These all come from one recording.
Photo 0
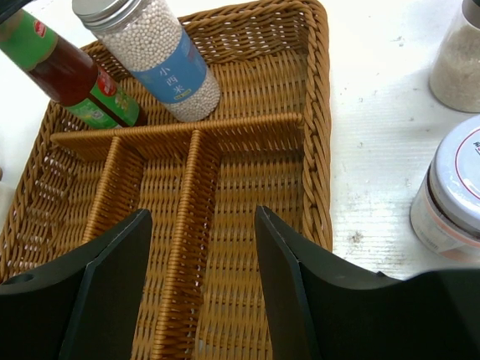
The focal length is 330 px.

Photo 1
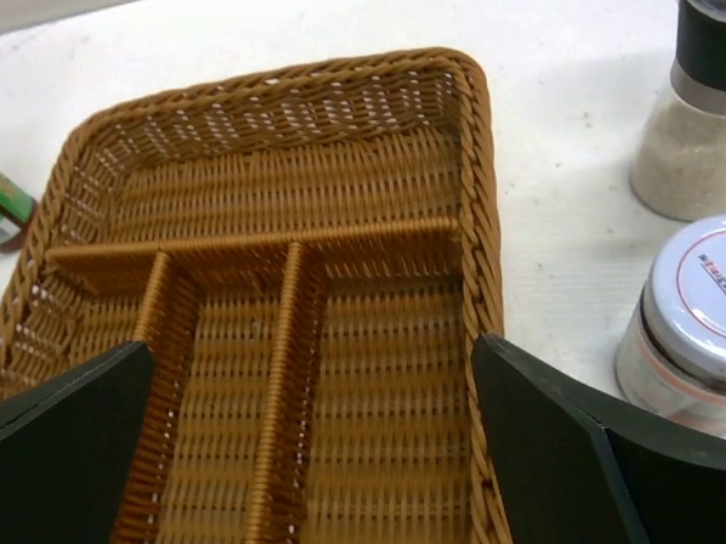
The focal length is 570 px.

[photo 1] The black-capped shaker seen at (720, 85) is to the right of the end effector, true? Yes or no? yes
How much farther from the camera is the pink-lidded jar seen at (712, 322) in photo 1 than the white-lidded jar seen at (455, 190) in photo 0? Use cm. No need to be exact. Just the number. 4
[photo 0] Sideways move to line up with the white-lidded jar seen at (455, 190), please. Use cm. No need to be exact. 12 to the right
